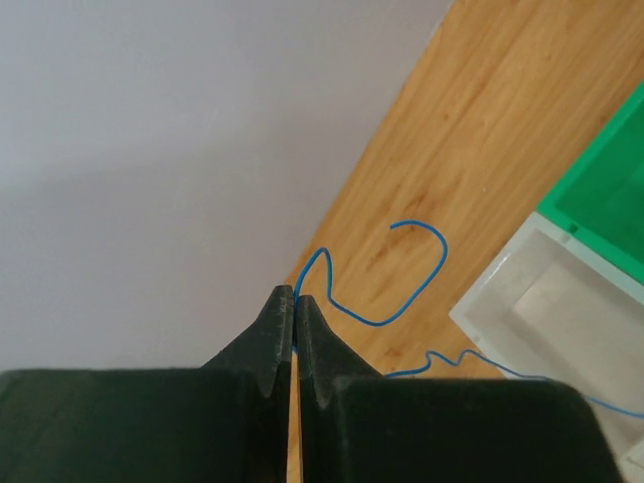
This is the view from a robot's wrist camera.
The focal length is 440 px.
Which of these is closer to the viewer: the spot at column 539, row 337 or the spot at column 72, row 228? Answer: the spot at column 539, row 337
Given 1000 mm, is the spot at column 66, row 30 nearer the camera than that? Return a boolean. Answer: true
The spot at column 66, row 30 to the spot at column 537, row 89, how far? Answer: about 475 mm
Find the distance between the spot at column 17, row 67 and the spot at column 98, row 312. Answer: about 338 mm
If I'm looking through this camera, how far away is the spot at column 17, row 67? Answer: about 391 mm
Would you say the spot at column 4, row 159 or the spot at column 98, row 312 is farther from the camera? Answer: the spot at column 98, row 312
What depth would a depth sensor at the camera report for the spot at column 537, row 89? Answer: about 471 mm
